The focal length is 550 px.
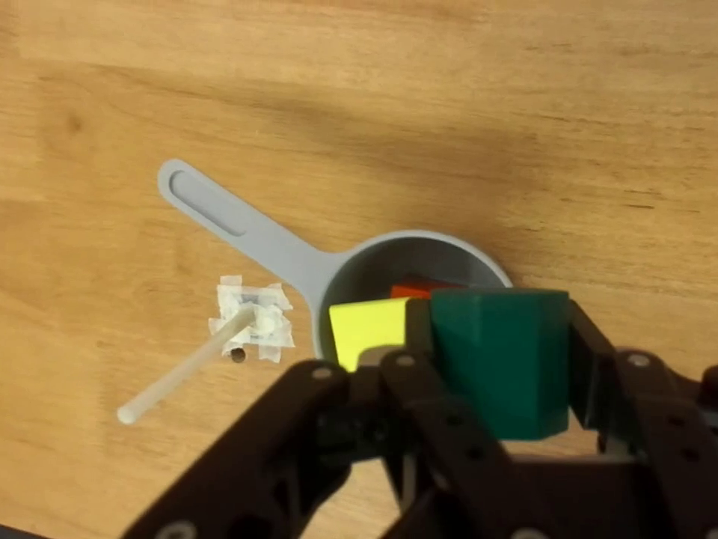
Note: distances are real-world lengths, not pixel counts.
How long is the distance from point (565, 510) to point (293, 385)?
0.188ft

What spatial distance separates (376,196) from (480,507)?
8.12 inches

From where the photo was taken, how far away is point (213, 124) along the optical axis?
0.283 metres

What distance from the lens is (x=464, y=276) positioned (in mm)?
259

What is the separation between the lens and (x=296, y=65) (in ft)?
0.873

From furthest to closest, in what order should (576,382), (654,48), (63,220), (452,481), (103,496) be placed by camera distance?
(103,496) > (63,220) > (654,48) > (576,382) > (452,481)

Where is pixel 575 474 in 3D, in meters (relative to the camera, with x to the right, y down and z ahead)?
(0.037, 0.035, 0.091)

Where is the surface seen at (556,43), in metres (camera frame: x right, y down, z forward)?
(0.085, -0.098, 0.234)

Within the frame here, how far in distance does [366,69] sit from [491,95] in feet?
0.195

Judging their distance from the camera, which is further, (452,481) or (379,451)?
(379,451)

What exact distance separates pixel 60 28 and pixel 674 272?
1.073 feet

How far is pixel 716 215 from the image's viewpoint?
22.9 cm

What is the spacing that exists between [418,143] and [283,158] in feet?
0.224

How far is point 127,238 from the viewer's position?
31.0 cm

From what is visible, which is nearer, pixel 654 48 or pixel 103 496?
pixel 654 48

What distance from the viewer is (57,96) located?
305 mm

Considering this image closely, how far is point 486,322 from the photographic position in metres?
0.139

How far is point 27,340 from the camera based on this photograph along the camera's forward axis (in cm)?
34.3

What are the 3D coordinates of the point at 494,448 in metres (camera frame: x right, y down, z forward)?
(0.022, 0.029, 0.088)

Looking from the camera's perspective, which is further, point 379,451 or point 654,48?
point 654,48

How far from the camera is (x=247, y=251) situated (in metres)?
0.227

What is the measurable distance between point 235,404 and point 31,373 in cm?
13.5

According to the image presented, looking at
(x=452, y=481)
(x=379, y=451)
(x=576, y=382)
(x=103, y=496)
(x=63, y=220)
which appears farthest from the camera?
(x=103, y=496)
